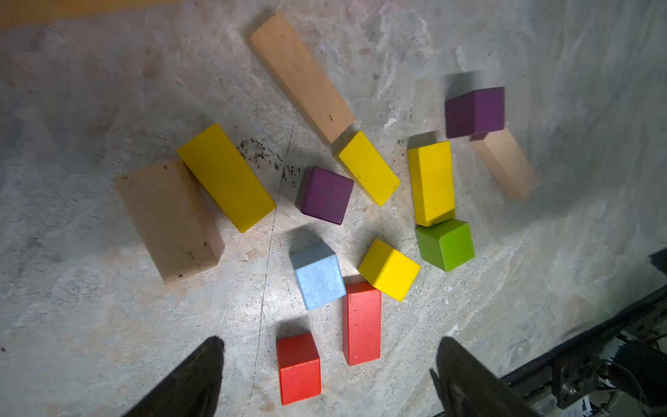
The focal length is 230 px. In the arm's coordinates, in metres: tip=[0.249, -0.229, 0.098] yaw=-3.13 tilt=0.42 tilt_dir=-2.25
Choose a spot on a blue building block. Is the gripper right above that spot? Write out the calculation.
Blue building block: pixel (316, 261)
Going straight down, the gripper lands at: (303, 279)
Gap right in the picture ~ 0.009 m
Gap up in the picture ~ 0.010 m
Picture right, in the arm's axes = (cos(yaw), sin(yaw)) = (cos(-3.13), sin(-3.13)) = (-1.000, -0.012)
Picture up, in the arm's axes = (-sin(yaw), cos(yaw)) = (0.012, -1.000)
Move = gap right * picture right + gap up * picture up = 0.009 * (-1.000, -0.012) + 0.010 * (0.012, -1.000) = (-0.009, -0.010) m
Goal = tip + move = (0.249, -0.229) + (-0.009, -0.010) = (0.240, -0.239) m
Length of the move = sqrt((-0.009)**2 + (-0.010)**2) = 0.013 m
Lined up (within 0.02 m)? 0.013 < 0.02, so yes
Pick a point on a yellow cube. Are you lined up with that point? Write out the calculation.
Yellow cube: pixel (212, 157)
Going straight down, the gripper lands at: (303, 279)
Gap right in the picture ~ -0.052 m
Gap up in the picture ~ 0.074 m
Picture right, in the arm's axes = (cos(yaw), sin(yaw)) = (cos(-3.13), sin(-3.13)) = (-1.000, -0.012)
Picture up, in the arm's axes = (-sin(yaw), cos(yaw)) = (0.012, -1.000)
Move = gap right * picture right + gap up * picture up = -0.052 * (-1.000, -0.012) + 0.074 * (0.012, -1.000) = (0.053, -0.073) m
Goal = tip + move = (0.249, -0.229) + (0.053, -0.073) = (0.302, -0.302) m
Length of the move = sqrt(0.053**2 + (-0.073)**2) = 0.090 m
Lined up (within 0.02 m)? 0.090 >= 0.02, so no
